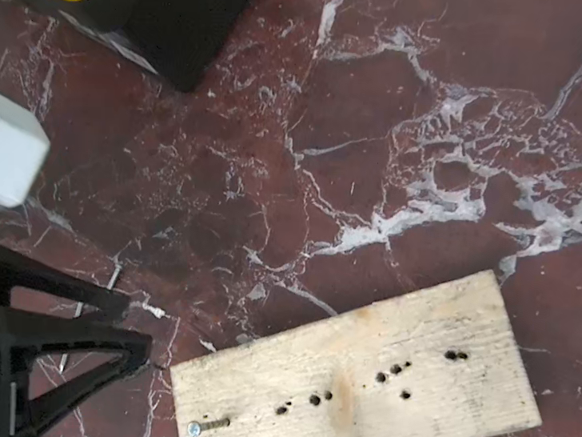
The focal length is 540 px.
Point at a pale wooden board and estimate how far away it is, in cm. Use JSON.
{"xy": [473, 398], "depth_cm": 28.1}
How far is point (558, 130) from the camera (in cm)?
33.5
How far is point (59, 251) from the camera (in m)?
0.445
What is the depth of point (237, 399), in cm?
32.5
